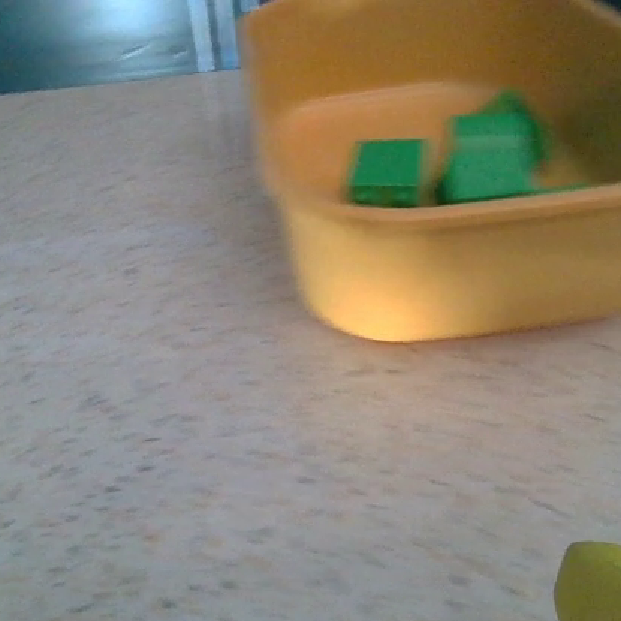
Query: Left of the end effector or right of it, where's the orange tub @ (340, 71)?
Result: The orange tub? right.
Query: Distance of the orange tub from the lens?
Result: Maybe 13.9 inches.
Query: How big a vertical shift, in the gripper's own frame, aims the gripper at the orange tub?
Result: Approximately 2.7 inches up.
